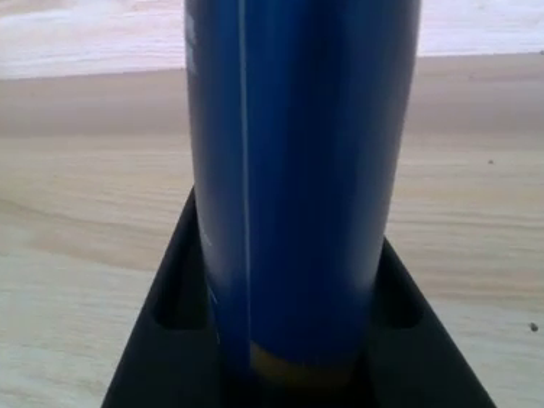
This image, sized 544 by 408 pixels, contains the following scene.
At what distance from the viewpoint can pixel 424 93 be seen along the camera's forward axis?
35.7cm

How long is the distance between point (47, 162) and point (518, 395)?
33.2 cm

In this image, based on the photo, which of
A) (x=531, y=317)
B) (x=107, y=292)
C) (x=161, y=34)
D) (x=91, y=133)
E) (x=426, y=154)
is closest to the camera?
(x=531, y=317)

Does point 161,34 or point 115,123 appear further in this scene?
point 161,34

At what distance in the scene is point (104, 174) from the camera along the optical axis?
0.327m

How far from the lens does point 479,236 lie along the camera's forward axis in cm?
23.5

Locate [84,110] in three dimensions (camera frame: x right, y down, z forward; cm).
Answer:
(-17.3, -8.6, 42.5)

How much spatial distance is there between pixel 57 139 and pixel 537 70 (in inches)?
14.86

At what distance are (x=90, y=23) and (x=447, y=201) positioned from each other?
0.398 m

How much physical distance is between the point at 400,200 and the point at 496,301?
0.253ft

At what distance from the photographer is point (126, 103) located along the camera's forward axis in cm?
42.6

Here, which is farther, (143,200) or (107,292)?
(143,200)

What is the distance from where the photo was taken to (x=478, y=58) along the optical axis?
394 mm

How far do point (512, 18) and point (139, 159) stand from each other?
0.307 m

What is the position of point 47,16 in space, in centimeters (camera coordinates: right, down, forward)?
(-23.7, -19.7, 48.0)

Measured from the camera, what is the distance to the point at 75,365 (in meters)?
0.201

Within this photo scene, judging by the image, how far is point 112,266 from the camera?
249 mm

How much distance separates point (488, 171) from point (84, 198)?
0.810 feet

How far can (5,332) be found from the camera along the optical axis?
22.1 centimetres

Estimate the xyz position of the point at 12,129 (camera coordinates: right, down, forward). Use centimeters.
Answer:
(-23.9, -6.8, 41.8)

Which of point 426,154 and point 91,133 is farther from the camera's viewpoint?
point 91,133

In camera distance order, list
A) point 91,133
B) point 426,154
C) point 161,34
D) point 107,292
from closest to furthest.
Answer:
point 107,292, point 426,154, point 91,133, point 161,34

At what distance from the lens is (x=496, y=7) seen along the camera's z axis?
0.381 m
